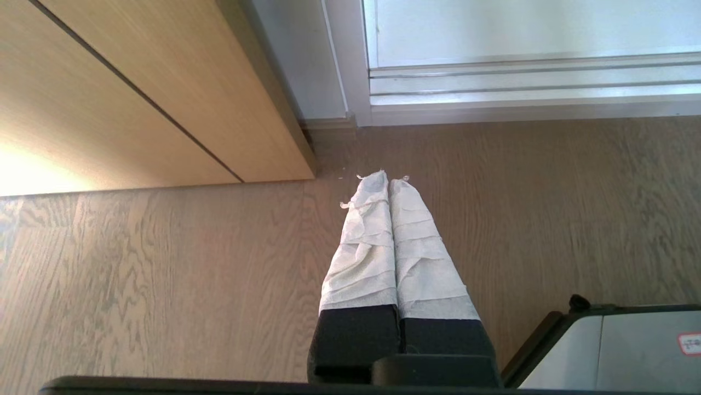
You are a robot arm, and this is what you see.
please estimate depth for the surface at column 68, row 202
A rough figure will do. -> 0.83 m.
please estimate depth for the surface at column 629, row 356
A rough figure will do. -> 0.41 m.
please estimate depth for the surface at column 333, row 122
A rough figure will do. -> 0.76 m.
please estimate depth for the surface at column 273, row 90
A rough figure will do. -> 0.48 m.
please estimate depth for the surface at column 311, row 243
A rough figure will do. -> 0.75 m.
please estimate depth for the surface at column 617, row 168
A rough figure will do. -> 0.74 m.
